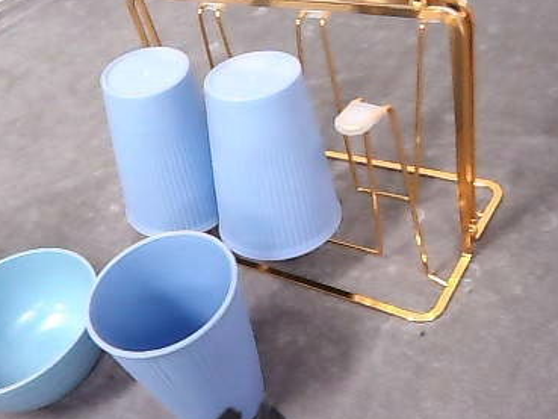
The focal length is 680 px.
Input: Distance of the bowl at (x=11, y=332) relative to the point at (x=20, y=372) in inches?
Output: about 1.3 inches
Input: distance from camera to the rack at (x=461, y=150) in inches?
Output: about 15.3 inches
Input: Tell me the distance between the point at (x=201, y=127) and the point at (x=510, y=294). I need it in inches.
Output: about 8.5 inches
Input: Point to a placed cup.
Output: (x=176, y=322)
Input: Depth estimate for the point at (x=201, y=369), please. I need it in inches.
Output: about 13.2 inches
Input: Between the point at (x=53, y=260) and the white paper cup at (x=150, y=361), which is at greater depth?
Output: There isn't a white paper cup in this view.
